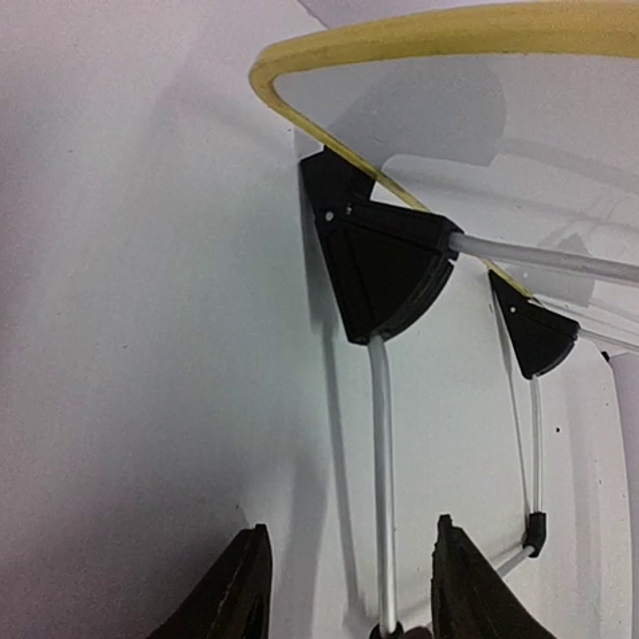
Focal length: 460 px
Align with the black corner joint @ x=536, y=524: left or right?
Right

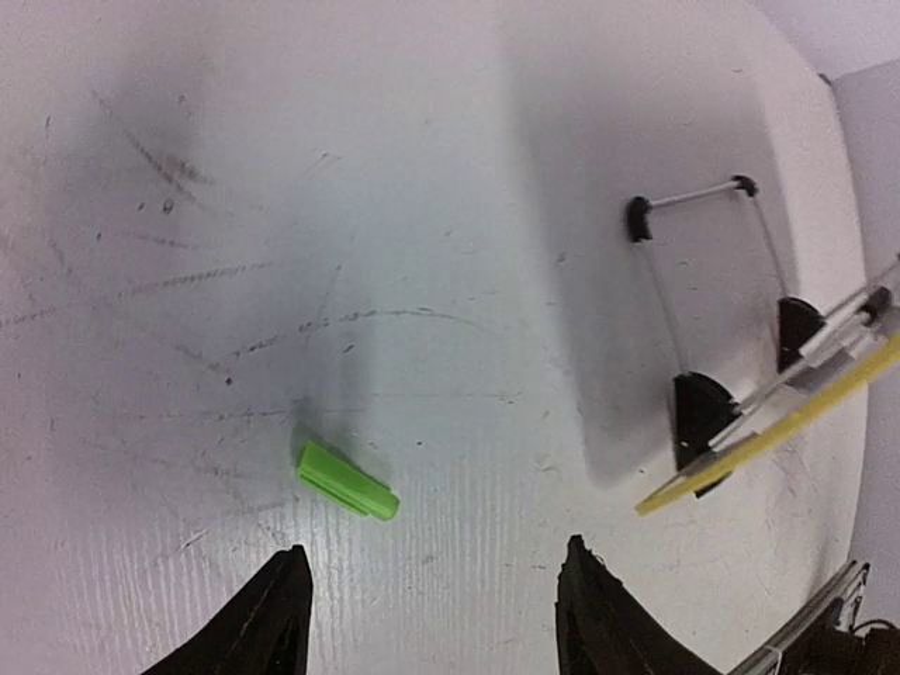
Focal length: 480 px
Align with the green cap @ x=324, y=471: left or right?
Left

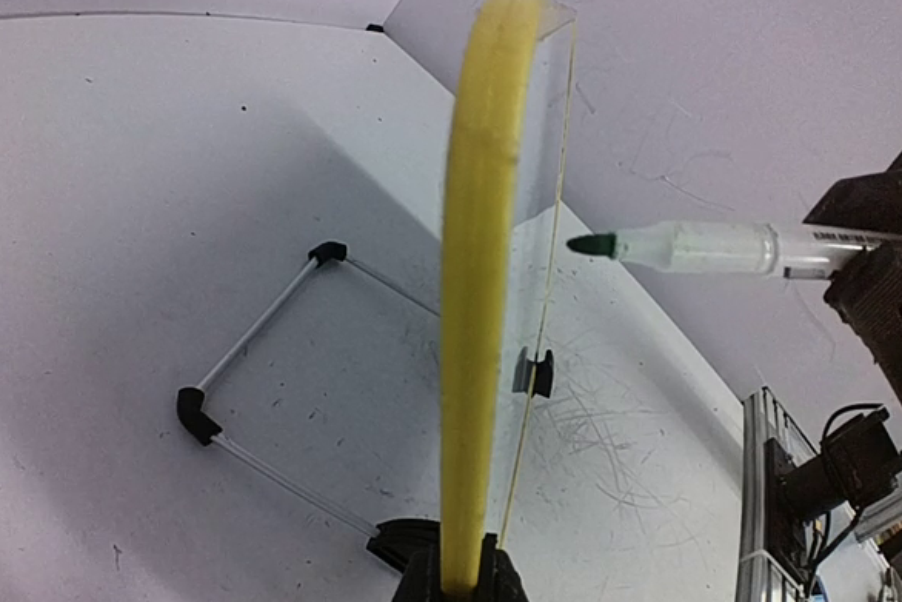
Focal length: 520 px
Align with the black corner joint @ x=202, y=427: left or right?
Left

